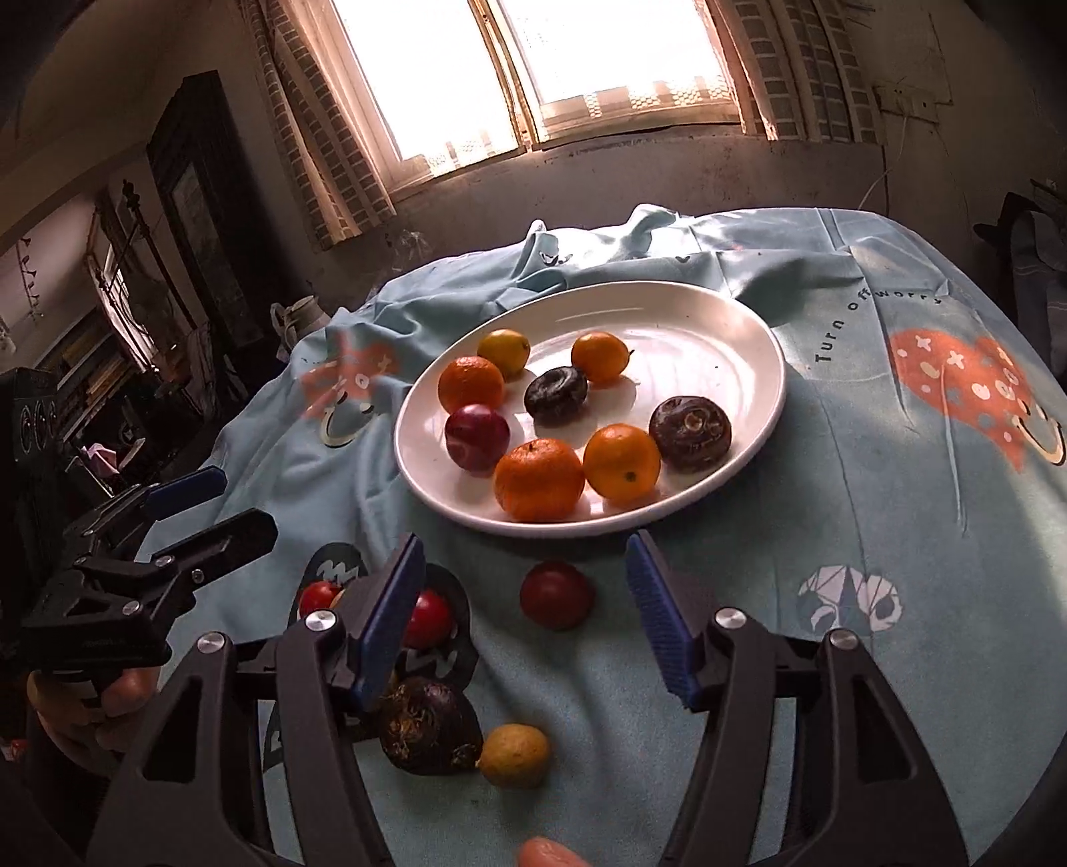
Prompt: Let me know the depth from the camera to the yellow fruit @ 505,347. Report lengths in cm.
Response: 30.3 cm.

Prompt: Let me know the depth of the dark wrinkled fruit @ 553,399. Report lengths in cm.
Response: 25.4 cm.

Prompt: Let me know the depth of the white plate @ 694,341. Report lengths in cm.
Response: 28.1 cm.

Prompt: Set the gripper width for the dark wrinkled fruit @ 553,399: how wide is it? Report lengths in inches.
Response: 1.7 in.

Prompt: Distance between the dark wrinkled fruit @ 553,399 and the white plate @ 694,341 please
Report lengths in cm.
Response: 12.0 cm.

